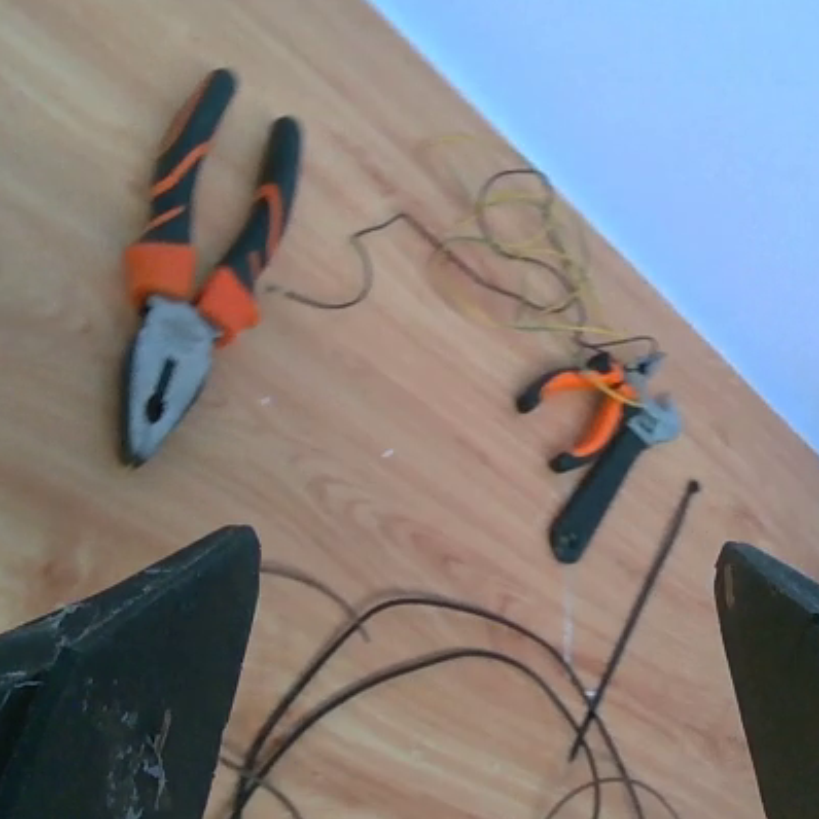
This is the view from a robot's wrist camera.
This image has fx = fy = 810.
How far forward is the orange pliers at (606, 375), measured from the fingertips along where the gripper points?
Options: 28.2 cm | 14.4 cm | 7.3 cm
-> 28.2 cm
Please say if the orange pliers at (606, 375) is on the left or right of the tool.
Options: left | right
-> right
